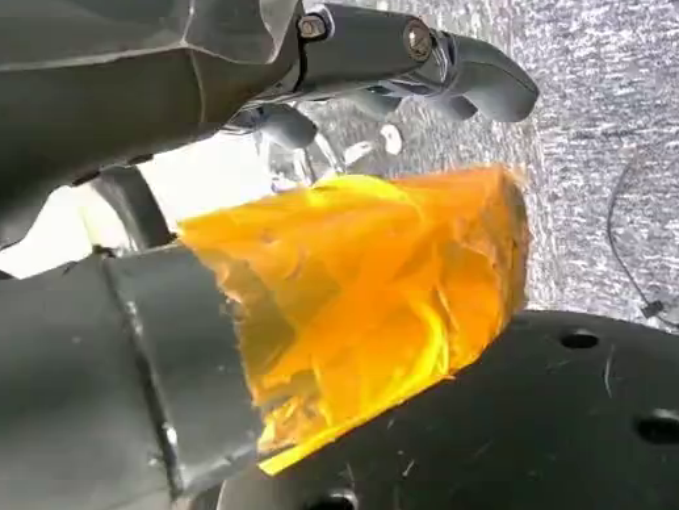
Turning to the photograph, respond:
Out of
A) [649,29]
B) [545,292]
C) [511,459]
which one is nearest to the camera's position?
[511,459]

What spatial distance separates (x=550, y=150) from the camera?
0.64 m

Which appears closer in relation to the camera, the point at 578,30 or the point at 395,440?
the point at 395,440

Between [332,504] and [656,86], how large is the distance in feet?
1.86

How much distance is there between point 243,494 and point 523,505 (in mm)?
51

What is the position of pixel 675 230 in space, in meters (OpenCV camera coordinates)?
(0.352, -0.025, 0.558)

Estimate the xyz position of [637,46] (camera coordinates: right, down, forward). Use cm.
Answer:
(29.3, -20.5, 52.6)

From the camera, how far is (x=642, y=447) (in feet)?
0.29

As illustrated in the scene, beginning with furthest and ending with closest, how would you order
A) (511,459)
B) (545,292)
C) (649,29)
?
(545,292)
(649,29)
(511,459)

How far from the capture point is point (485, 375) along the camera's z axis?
11.7 cm

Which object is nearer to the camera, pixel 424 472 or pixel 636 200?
pixel 424 472

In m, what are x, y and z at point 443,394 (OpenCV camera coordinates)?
(0.022, 0.029, 0.115)

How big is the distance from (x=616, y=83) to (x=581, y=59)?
4.7cm

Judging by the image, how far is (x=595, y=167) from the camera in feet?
1.99

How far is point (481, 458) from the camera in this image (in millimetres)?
96

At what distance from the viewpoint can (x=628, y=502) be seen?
0.08 metres

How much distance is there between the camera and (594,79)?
0.57 meters

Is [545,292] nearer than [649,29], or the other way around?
[649,29]

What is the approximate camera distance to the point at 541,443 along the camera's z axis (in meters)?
0.10

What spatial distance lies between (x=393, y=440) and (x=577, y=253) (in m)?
0.63

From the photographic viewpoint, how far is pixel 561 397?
0.344 ft

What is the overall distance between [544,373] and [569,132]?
0.57 metres

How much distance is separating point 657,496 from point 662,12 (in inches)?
21.87
